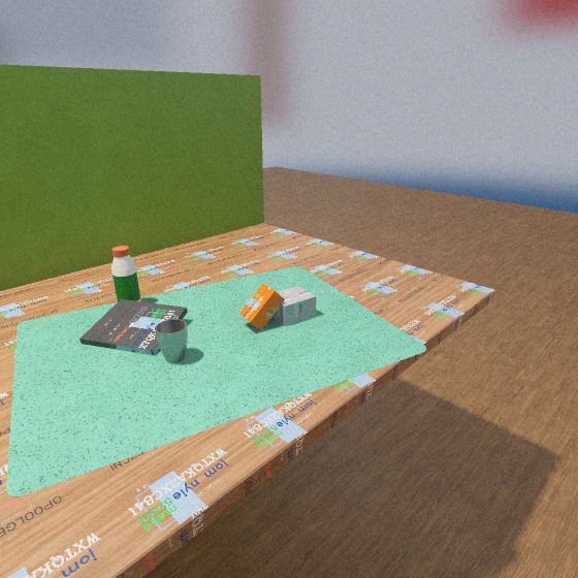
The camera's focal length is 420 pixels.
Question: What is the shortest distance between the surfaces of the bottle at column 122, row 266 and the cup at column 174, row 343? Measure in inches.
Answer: 7

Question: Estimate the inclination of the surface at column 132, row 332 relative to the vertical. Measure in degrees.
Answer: 82

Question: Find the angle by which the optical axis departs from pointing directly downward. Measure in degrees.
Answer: 66

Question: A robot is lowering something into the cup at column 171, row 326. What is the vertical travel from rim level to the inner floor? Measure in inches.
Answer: 2

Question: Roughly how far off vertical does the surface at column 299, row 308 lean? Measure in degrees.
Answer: 1

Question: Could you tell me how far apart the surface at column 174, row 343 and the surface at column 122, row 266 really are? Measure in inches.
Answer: 10

